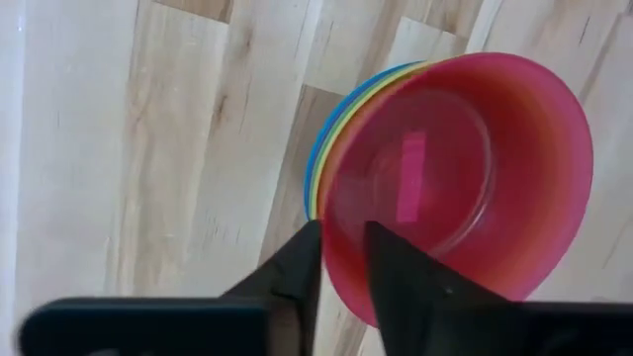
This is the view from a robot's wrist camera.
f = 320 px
<question>Looking down from my wrist, is the pink bowl near (x=465, y=168) off to my left?
[A] Yes
[B] No</question>
<answer>B</answer>
<question>I'd like the distance from the camera to the pink bowl near (x=465, y=168).
[A] 7.4 centimeters
[B] 34.9 centimeters
[C] 3.4 centimeters
[D] 16.1 centimeters</question>
<answer>D</answer>
